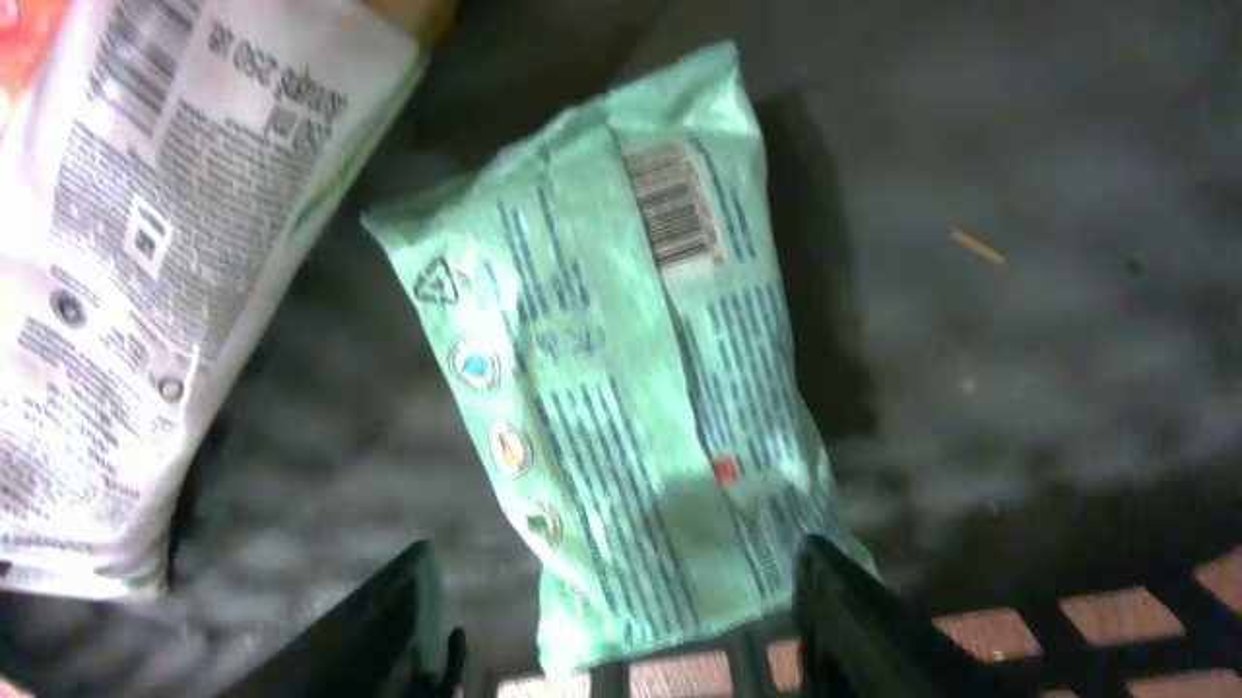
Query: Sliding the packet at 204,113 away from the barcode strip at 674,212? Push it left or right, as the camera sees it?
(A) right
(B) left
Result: B
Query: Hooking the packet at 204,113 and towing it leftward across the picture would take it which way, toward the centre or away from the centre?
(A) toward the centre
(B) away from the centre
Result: B
